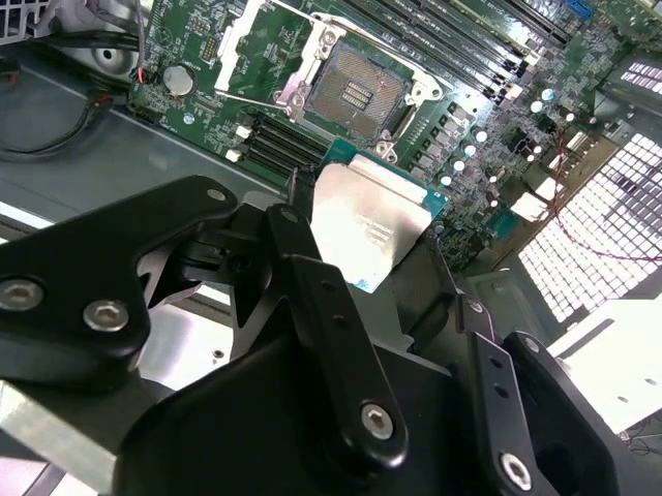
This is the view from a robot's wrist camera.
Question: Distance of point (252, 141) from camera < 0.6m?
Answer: Yep.

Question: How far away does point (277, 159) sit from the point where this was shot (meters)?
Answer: 0.312m.

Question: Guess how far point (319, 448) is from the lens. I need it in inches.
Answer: 2.5in.

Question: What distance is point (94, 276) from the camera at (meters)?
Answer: 0.069m.

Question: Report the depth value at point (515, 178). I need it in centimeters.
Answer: 31.4cm.

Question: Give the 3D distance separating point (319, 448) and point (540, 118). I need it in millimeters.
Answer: 302mm.

